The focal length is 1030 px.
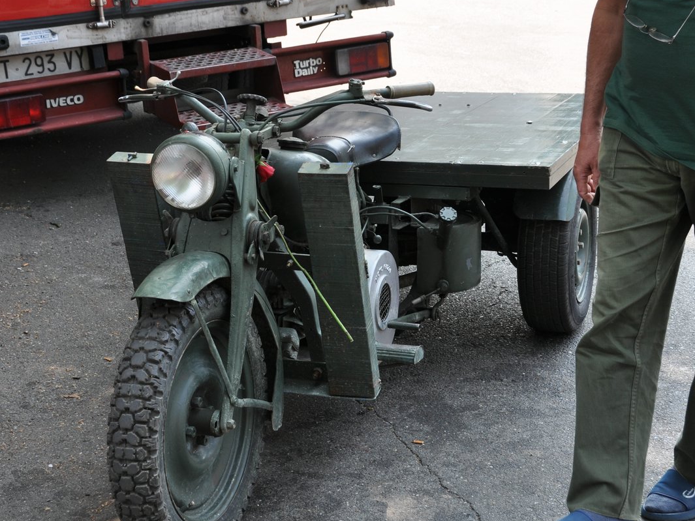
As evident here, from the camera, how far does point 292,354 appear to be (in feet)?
11.3

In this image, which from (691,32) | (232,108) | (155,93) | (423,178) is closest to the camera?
(691,32)

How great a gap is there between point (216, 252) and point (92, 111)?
3.46 m

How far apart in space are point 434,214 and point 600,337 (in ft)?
3.98

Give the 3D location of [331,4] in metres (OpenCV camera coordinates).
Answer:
(-0.11, -1.75, 7.08)

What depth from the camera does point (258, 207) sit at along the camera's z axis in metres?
3.14

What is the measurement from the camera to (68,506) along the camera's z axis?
329 cm

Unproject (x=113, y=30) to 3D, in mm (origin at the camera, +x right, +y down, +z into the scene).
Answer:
(-1389, -1366, 6101)

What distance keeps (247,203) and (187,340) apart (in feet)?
1.52

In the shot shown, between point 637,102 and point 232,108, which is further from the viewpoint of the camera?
point 232,108

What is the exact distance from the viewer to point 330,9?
280 inches

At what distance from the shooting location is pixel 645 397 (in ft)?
9.77

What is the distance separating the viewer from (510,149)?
407cm

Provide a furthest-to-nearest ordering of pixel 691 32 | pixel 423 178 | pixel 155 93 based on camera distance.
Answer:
pixel 423 178 → pixel 155 93 → pixel 691 32

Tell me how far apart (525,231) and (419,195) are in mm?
554

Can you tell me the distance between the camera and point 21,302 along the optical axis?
16.1ft

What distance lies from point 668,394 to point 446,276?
96 centimetres

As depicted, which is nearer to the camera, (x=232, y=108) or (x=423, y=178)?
(x=423, y=178)

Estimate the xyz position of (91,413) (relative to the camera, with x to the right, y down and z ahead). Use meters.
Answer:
(-0.97, 0.58, 3.90)

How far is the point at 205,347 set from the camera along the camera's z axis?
10.0 feet

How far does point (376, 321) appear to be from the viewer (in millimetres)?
3604

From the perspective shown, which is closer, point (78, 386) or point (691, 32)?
point (691, 32)

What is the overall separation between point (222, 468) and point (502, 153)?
5.43 ft
